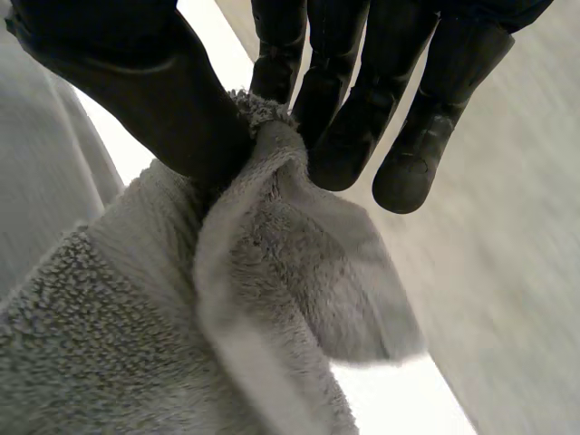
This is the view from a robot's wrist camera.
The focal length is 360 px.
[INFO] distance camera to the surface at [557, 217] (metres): 0.48
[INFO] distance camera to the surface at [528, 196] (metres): 0.50
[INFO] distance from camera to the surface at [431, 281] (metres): 0.58
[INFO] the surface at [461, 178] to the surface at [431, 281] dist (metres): 0.17
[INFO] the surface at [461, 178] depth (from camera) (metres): 0.55
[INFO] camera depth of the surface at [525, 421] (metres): 0.51
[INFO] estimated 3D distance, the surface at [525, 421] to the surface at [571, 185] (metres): 0.34
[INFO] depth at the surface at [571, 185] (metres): 0.47
